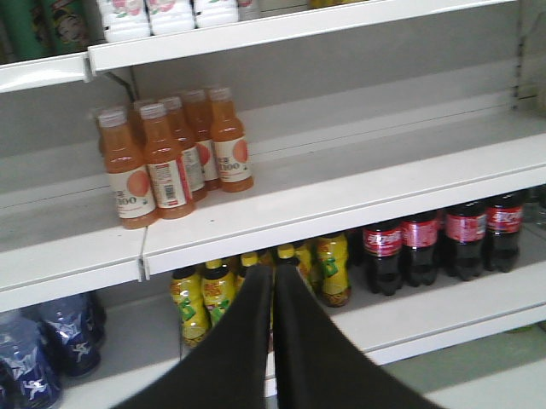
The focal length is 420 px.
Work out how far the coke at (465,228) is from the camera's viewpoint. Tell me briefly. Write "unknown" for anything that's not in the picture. Close to 35 inches.
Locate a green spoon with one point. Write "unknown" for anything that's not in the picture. unknown
